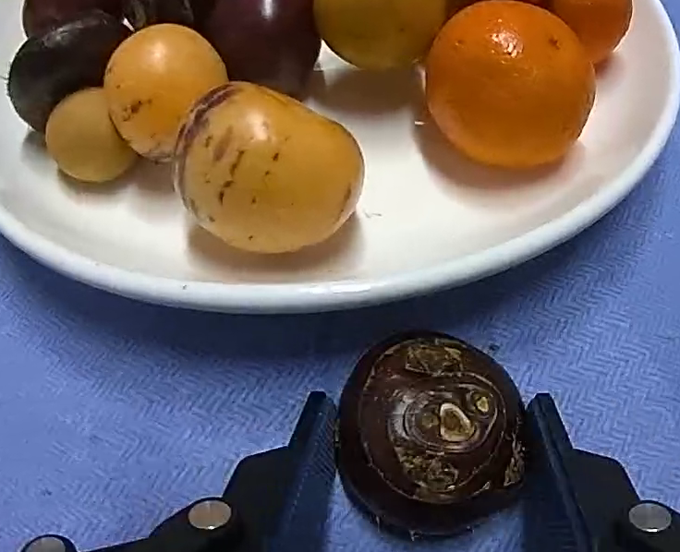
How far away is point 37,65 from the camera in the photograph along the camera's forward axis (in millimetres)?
137

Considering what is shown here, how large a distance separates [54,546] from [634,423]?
129 mm

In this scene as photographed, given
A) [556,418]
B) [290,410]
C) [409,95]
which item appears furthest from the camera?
[409,95]

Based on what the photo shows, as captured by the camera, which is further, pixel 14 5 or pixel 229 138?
pixel 14 5

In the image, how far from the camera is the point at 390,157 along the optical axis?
164 millimetres

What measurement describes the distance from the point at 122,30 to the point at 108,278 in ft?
0.26

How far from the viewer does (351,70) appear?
184mm

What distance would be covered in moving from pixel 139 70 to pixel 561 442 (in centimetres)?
12.7

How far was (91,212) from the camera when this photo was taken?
0.15 meters

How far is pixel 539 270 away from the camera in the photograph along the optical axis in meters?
0.15

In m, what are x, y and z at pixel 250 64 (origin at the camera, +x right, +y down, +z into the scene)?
(-0.027, -0.060, 0.155)

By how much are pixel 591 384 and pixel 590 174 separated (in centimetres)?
5.6

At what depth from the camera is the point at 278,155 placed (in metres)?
0.11

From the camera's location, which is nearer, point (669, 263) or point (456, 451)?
point (456, 451)

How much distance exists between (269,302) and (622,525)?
2.87 inches

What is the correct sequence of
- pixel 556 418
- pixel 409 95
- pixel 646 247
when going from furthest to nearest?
1. pixel 409 95
2. pixel 646 247
3. pixel 556 418

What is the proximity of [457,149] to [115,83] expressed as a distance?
0.09 m

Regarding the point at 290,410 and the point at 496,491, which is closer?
the point at 496,491

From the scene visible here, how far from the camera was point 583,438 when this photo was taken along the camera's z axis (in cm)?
12.5

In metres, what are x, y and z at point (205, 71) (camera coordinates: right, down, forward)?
(-0.036, -0.052, 0.137)

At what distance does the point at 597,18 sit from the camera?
0.15 meters

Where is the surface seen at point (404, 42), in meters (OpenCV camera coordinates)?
(0.016, -0.064, 0.147)

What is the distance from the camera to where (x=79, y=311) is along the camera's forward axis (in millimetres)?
147
